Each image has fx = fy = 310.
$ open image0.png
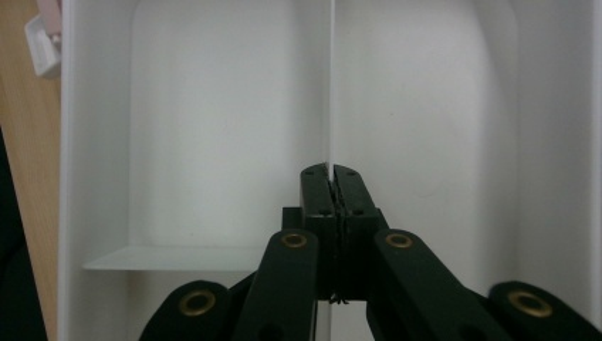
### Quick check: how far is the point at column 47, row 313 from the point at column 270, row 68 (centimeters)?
26.4 centimeters.

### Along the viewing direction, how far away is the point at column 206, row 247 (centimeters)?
18.1 centimeters.

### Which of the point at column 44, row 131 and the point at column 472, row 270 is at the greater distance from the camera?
The point at column 44, row 131.

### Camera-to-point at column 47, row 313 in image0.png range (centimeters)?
24.8 centimeters.

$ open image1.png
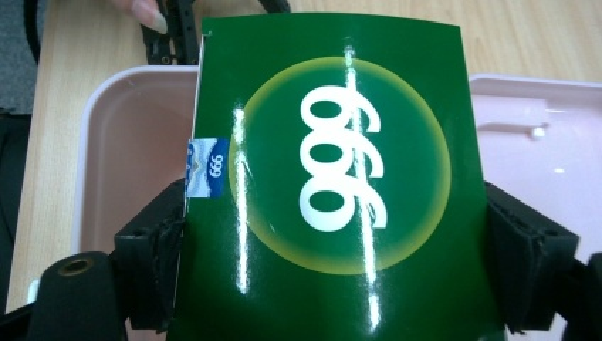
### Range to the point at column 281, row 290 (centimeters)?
7.4 centimeters.

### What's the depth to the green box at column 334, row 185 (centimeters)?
8.0 centimeters.

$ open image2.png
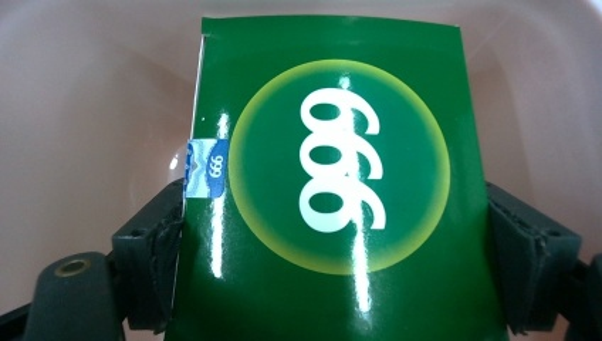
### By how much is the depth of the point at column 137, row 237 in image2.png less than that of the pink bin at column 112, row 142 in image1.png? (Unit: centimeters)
8.1 centimeters.

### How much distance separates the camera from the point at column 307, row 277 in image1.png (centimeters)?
7.5 centimeters.

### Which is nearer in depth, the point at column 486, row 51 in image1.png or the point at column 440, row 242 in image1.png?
The point at column 440, row 242 in image1.png.

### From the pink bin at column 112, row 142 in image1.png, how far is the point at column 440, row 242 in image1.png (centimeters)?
14.2 centimeters.

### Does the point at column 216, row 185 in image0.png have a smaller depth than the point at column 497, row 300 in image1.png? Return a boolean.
False

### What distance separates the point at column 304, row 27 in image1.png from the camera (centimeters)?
9.0 centimeters.

